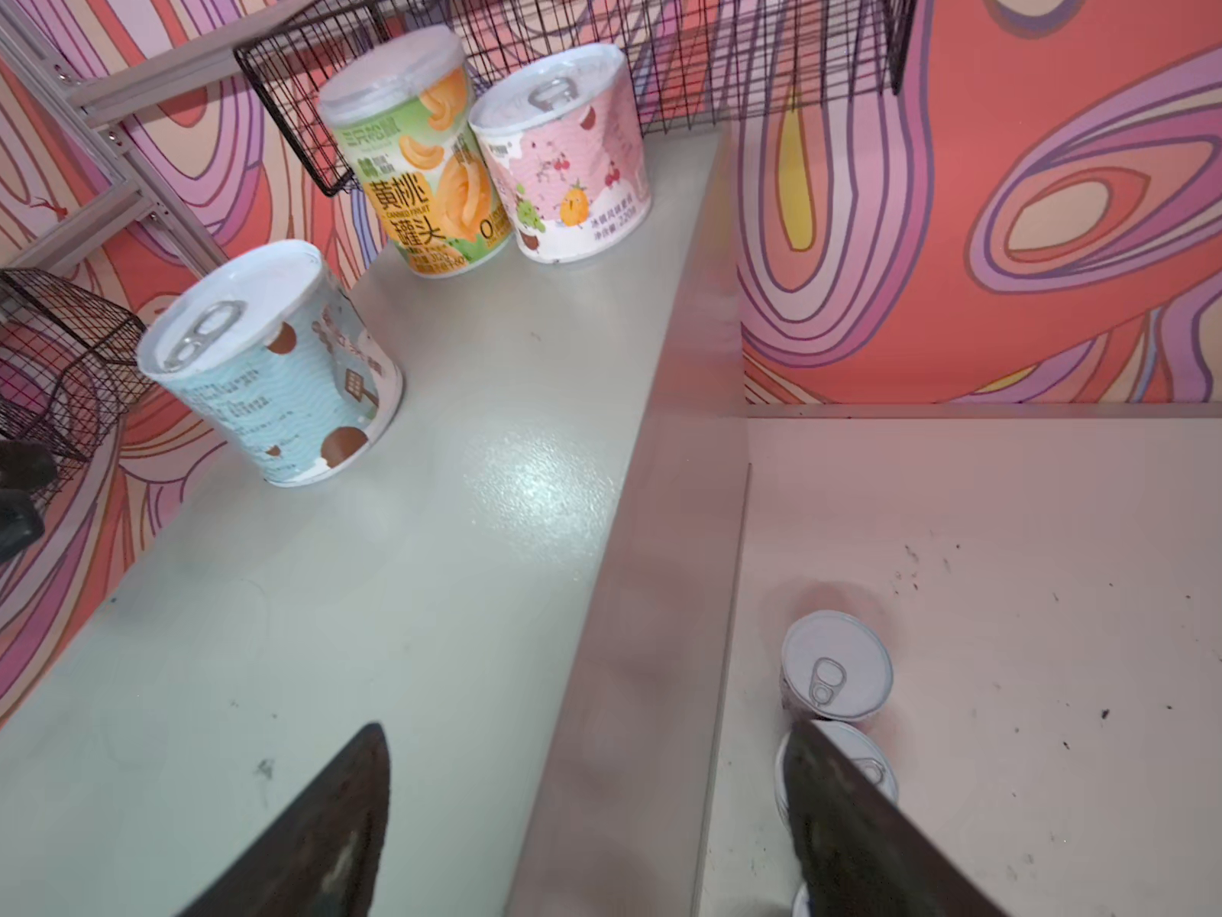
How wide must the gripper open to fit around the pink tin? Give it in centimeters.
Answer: Just about 7.0 cm.
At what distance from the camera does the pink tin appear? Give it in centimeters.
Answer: Around 21.4 cm.
